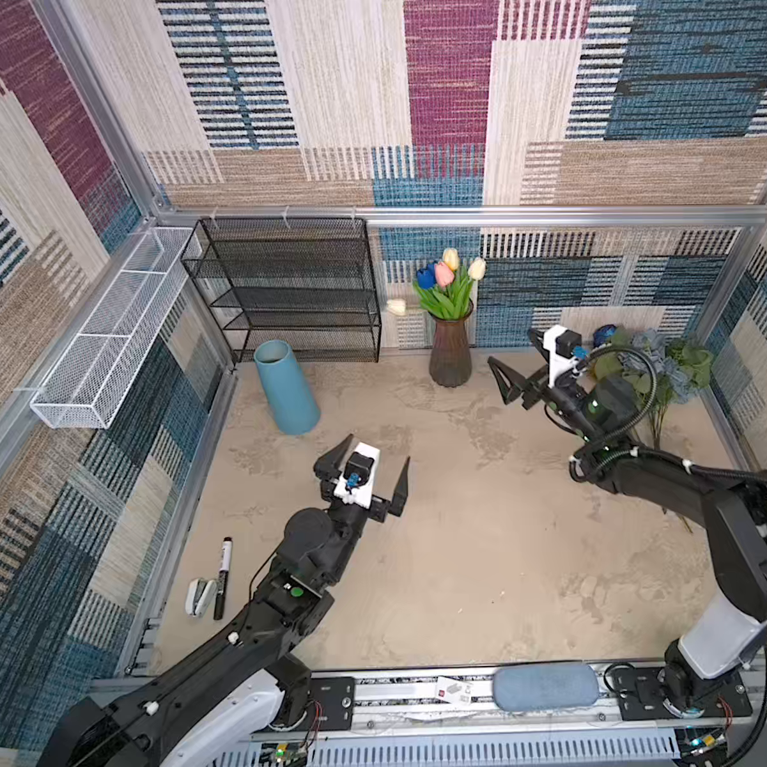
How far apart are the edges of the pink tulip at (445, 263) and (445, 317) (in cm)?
11.6
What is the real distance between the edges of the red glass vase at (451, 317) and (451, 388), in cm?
18.3
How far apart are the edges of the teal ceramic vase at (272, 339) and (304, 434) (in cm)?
23.3
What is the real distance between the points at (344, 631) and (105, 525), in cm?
43.6
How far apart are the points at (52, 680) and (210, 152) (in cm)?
87.5
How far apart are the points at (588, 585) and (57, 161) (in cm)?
109.4
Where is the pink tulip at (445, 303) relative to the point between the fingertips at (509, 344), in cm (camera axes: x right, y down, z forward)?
-10.7, -10.5, 18.0
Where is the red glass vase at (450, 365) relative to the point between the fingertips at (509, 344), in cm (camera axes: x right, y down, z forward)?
-9.5, 1.4, 32.4
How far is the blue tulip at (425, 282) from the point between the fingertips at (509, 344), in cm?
24.9
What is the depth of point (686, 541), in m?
0.919
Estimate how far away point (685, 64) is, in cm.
79.4
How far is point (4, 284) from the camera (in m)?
0.632
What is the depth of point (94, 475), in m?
0.787
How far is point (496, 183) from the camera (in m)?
0.947
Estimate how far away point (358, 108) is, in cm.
82.5
